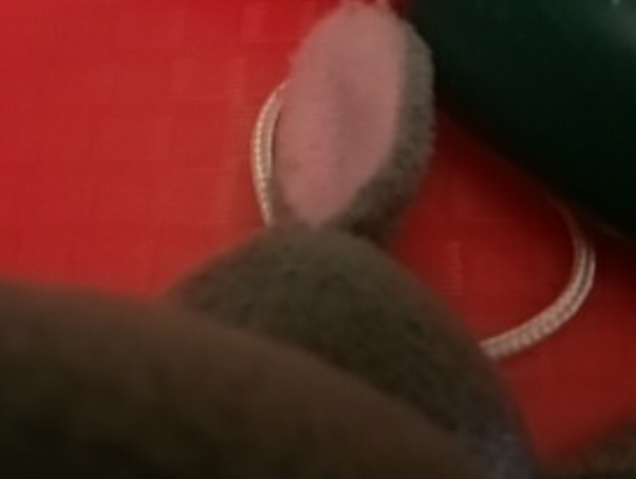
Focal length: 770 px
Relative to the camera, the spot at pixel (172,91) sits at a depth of 4.1 inches.
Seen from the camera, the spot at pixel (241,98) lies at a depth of 4.0 inches.
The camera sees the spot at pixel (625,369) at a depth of 3.5 inches.
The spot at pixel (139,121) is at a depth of 4.0 inches.
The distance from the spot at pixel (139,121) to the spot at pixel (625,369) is 2.7 inches.
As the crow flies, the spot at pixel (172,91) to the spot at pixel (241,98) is 0.4 inches.
